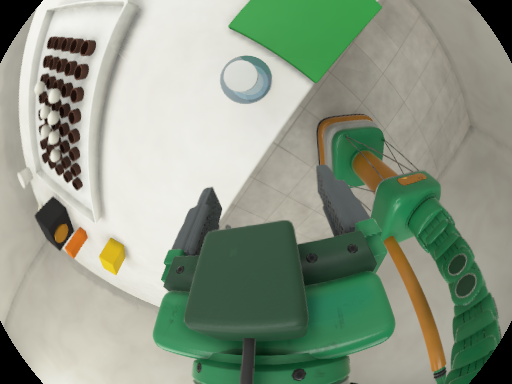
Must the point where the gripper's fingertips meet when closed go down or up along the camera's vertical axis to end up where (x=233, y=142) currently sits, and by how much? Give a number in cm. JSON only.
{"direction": "up", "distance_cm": 10.1}

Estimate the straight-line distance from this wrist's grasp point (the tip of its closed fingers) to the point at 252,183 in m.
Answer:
1.250

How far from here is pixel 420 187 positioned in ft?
1.351

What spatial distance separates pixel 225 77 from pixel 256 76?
0.028 metres

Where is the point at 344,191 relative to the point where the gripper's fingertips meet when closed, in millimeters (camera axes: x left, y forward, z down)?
(-50, -53, 3)

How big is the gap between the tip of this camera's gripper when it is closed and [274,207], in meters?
1.406

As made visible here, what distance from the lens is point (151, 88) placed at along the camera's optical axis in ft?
0.898

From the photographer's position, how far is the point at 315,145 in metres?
1.209

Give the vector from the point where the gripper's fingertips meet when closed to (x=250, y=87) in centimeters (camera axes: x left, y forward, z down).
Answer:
(1.4, -2.0, -9.3)

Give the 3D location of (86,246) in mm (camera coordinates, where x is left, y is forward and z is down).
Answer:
(1065, 670, 343)

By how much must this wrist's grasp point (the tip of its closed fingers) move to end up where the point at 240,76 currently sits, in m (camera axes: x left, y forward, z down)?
(0.023, -0.026, -0.102)

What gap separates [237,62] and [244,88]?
2.6 centimetres

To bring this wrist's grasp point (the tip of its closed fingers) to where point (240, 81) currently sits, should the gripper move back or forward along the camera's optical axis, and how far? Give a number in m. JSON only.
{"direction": "back", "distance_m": 0.023}

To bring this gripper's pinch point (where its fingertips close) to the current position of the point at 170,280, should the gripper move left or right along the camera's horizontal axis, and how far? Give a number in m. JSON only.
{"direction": "left", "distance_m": 0.050}

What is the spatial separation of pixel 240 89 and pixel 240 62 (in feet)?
0.087

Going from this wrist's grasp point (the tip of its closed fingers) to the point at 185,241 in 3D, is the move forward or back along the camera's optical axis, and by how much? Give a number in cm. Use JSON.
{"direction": "back", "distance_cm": 5.6}

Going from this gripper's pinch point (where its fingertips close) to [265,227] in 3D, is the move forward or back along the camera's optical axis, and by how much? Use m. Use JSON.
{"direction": "back", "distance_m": 0.104}

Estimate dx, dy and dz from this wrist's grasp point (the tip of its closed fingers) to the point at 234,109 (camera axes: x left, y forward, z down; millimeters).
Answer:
(51, 153, -159)

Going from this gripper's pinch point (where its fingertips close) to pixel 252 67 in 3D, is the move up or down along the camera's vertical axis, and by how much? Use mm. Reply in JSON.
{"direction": "up", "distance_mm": 109}

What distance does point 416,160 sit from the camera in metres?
1.211
